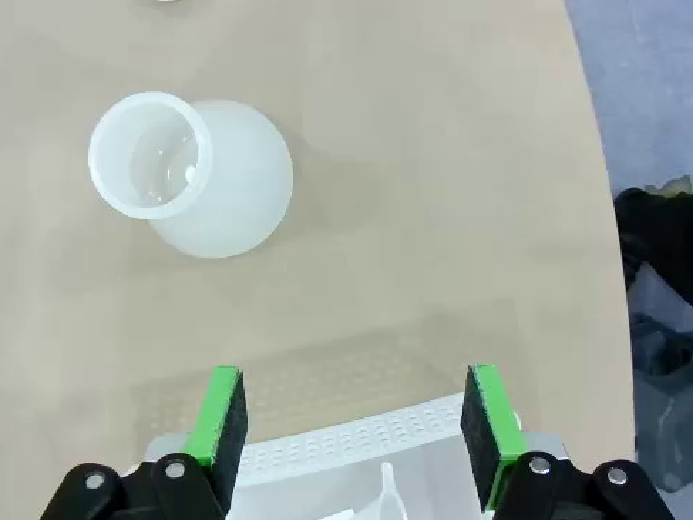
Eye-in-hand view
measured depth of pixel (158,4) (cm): 32.7
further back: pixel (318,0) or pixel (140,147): pixel (318,0)
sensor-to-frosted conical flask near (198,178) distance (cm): 18.2
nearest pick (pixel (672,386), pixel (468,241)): pixel (468,241)
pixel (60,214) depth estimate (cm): 33.4
